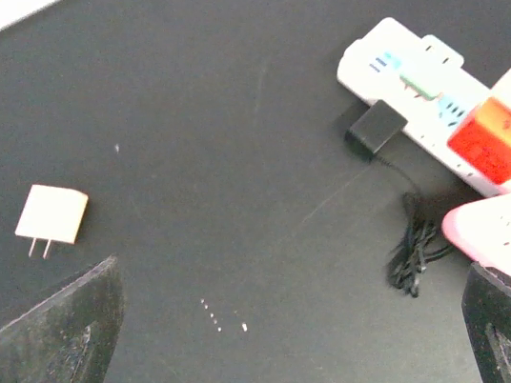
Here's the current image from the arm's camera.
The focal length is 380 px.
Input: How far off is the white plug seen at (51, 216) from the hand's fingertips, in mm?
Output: I estimate 294mm.
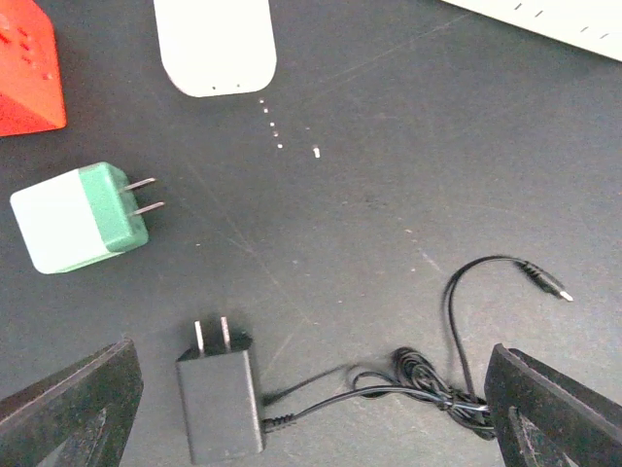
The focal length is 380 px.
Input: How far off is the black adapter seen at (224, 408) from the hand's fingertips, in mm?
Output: I estimate 99mm.
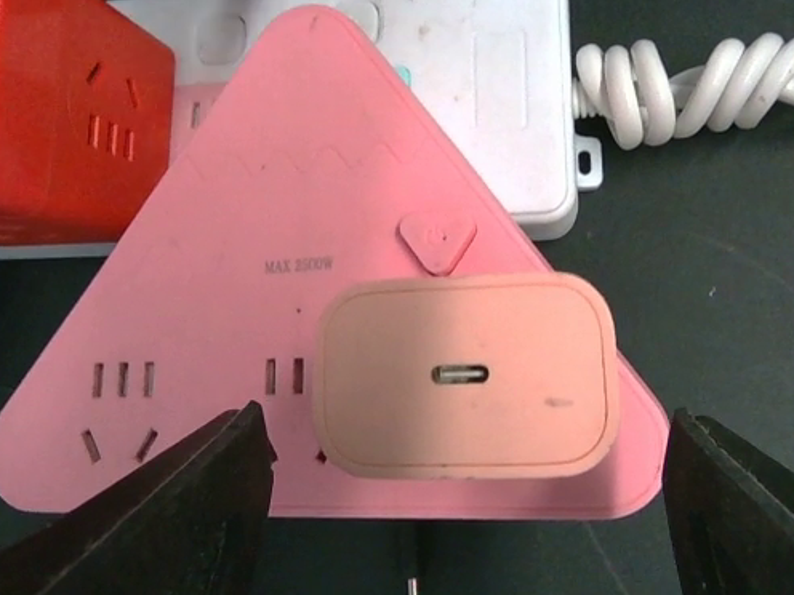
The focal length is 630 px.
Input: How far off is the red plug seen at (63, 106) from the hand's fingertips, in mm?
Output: I estimate 118mm.
